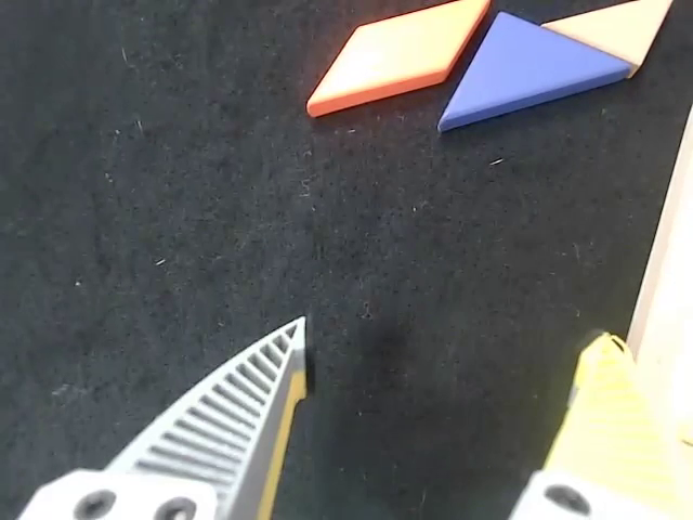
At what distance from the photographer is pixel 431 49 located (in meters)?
0.17

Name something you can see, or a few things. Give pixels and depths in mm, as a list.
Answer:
- orange parallelogram (401, 54): 167 mm

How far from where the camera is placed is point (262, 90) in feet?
0.57

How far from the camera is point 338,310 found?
0.501 feet

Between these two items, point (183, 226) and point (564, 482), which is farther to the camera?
point (183, 226)

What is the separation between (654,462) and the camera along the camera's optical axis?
3.30 inches

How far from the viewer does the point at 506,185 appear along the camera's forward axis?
161 millimetres

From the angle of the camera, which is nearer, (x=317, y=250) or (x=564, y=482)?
(x=564, y=482)

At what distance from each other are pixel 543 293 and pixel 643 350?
0.03 metres

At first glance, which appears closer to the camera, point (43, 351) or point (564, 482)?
point (564, 482)

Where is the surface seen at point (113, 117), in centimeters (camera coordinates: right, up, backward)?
(-7.8, 4.8, -17.4)

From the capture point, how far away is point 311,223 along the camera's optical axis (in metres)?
0.16

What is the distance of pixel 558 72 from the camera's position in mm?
162

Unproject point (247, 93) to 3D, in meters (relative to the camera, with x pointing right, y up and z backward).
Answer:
(-0.031, 0.057, -0.174)

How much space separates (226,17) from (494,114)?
103 mm

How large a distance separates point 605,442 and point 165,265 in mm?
128

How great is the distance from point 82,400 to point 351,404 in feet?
0.27

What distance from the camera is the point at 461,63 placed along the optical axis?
17.1 cm
